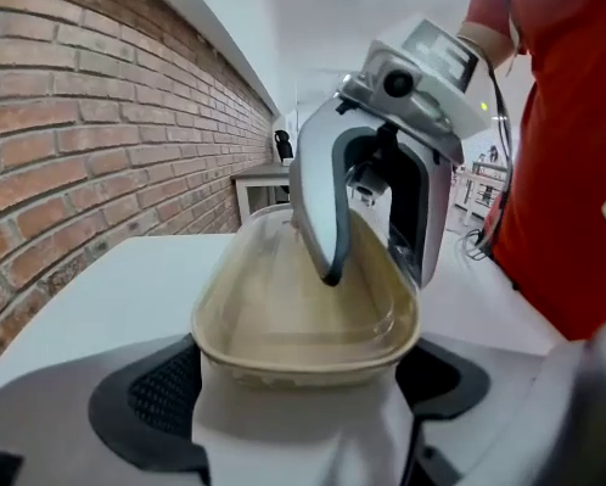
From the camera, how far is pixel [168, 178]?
Approximately 20.7 in

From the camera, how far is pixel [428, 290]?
Approximately 6.5 in

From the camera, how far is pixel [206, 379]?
Approximately 3.9 in

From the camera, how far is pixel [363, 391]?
Approximately 3.6 in

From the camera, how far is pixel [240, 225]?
Approximately 48.2 in

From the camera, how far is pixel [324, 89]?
Approximately 105.3 in

